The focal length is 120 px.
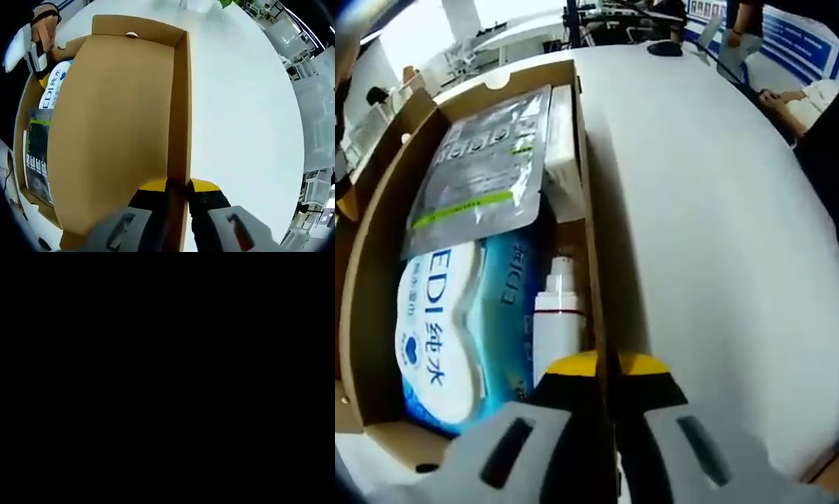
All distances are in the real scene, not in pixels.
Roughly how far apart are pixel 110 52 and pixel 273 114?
0.410m

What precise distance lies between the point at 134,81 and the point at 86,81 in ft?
0.241

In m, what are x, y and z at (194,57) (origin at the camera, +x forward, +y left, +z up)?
(0.237, -0.059, 0.157)

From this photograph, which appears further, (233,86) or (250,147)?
(233,86)

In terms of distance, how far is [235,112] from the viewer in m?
0.219

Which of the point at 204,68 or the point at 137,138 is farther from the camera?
the point at 204,68

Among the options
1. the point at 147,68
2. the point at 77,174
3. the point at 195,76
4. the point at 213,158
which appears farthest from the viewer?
the point at 195,76

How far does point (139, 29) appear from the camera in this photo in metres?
0.152

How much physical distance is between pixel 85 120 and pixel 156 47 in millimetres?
162

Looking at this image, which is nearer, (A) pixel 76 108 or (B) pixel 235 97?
(A) pixel 76 108

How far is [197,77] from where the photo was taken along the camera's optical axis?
0.737 ft

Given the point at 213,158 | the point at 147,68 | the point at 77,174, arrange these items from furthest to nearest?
the point at 213,158 → the point at 147,68 → the point at 77,174

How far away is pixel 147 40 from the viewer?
0.569ft

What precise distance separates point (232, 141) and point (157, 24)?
0.818ft

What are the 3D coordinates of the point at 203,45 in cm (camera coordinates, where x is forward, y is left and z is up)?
(25.2, -9.1, 21.1)

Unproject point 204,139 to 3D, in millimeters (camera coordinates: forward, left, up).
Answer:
(199, -63, -24)

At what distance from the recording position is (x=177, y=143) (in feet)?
0.421

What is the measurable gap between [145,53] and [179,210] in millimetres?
217

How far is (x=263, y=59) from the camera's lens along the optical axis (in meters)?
0.292

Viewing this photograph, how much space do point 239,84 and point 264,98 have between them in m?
0.098

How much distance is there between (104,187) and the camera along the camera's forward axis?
11.7 centimetres

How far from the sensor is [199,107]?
21.1 cm

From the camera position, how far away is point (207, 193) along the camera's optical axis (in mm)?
75
